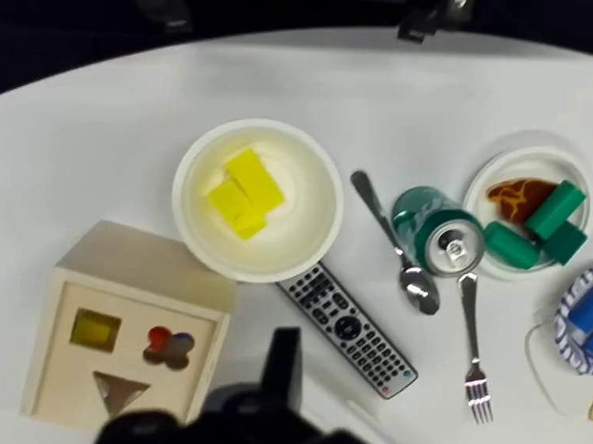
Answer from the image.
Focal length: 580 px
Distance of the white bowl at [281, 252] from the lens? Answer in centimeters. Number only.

58.7

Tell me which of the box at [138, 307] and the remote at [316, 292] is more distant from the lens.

remote

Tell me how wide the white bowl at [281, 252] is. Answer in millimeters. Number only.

157

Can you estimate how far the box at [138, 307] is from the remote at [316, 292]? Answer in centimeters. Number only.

19.7

